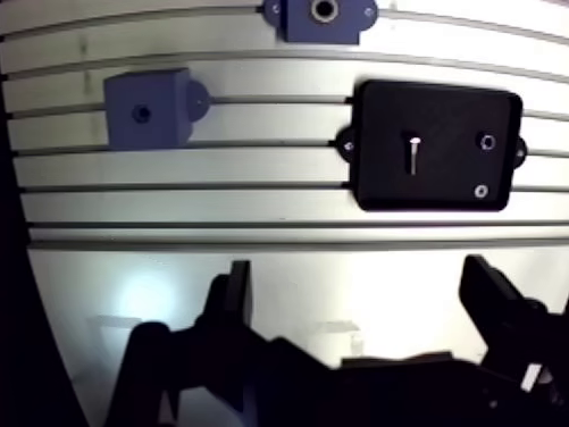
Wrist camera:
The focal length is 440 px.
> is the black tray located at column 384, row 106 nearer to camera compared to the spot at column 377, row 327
yes
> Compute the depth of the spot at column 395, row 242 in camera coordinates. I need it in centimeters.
53.7 centimeters
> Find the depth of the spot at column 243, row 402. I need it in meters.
0.109 meters
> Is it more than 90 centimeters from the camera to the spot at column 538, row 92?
no
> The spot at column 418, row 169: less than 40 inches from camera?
yes
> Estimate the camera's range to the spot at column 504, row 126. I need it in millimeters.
473 millimeters
